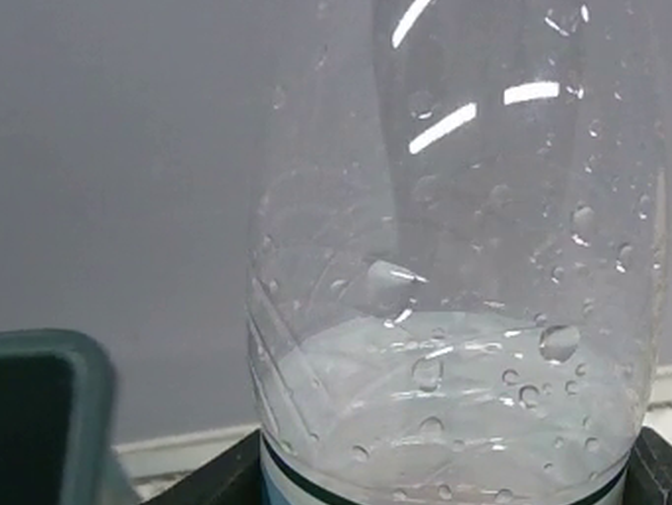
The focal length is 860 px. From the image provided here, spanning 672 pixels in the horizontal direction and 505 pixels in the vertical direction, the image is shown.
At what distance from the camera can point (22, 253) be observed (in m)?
0.528

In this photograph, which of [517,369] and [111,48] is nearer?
[517,369]

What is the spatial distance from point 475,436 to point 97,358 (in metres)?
0.231

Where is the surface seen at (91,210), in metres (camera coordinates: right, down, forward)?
(-0.131, -0.021, 0.506)

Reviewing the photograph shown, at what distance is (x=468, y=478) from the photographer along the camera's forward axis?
104mm

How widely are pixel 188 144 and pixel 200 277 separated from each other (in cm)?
10.7

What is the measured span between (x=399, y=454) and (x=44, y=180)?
41.7cm

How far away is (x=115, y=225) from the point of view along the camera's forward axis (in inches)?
20.28

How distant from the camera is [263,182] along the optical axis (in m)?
0.494

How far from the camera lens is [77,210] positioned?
1.658 ft

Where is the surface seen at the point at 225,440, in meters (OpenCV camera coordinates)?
(-0.083, 0.147, 0.678)

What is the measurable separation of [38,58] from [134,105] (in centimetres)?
4.6

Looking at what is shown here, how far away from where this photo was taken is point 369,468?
0.345 ft

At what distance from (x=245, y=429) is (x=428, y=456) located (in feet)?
1.945

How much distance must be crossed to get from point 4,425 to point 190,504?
27.0 centimetres

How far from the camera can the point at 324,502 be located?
0.106 m

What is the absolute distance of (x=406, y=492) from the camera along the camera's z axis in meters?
0.103

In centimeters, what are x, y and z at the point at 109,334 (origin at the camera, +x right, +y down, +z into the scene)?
(-14.5, 5.5, 59.0)

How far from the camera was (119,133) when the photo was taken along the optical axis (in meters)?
0.466
